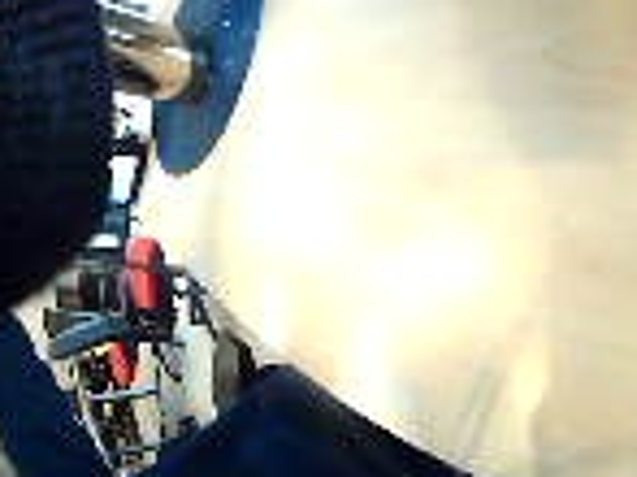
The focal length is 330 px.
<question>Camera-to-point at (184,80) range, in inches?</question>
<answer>14.8 inches</answer>
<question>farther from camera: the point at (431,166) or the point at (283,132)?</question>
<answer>the point at (283,132)</answer>
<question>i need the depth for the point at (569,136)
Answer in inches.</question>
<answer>4.6 inches</answer>
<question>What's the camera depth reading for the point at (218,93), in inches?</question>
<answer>13.7 inches</answer>
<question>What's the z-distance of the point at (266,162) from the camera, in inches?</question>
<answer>10.9 inches</answer>
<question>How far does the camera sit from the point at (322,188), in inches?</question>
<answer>9.0 inches</answer>
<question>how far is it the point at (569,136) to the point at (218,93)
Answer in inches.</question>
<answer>13.6 inches</answer>
